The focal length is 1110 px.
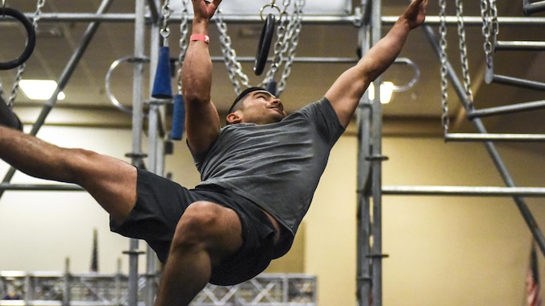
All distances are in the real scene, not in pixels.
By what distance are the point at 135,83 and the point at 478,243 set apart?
10.5 meters

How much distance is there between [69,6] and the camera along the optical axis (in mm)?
11539

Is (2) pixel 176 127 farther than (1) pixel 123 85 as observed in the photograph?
No

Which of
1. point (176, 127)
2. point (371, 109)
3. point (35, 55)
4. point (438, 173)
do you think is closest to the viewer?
point (176, 127)

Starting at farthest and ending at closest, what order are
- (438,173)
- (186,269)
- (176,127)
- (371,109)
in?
(438,173) > (371,109) > (176,127) > (186,269)

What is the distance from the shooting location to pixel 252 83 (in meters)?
11.6

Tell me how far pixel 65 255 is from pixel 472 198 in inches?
230

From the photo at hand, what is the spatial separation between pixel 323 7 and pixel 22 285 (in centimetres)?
701

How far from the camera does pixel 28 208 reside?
52.1 feet

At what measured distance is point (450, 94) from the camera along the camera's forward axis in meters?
14.9

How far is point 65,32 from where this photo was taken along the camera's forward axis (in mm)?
12505

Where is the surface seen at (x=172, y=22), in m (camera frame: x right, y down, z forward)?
(-0.93, -1.22, 10.34)

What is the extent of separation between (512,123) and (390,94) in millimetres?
2312

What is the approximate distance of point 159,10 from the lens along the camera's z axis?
6844mm

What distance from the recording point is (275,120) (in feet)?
14.0

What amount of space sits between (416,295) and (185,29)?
11.0 metres

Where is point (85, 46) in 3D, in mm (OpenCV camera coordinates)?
(-1083, -620, 6408)

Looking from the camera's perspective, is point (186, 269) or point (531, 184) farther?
point (531, 184)

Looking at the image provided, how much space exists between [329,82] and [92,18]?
8.09 meters

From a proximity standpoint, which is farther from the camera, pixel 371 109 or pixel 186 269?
pixel 371 109

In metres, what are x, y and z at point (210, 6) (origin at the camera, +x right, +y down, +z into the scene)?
(-0.23, -0.54, 4.13)

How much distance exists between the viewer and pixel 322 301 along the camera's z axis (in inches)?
616

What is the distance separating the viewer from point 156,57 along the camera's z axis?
6.55m
